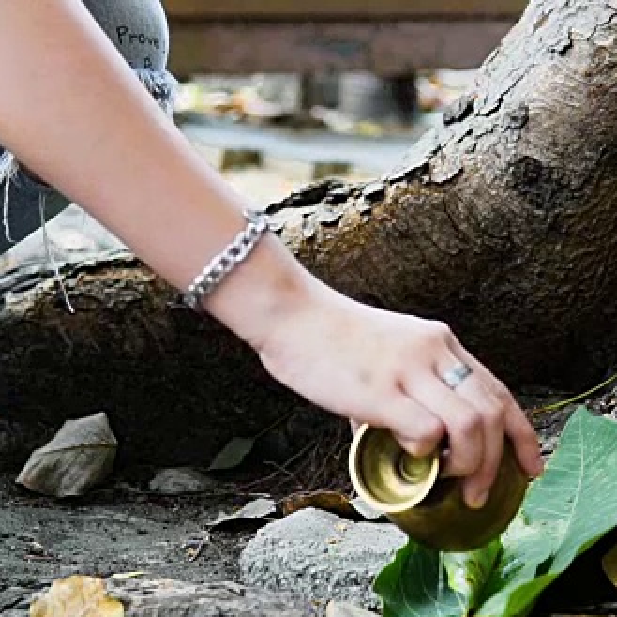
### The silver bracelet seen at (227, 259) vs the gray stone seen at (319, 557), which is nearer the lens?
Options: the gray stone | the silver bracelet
the silver bracelet

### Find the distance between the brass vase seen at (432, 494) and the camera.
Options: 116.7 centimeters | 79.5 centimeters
116.7 centimeters

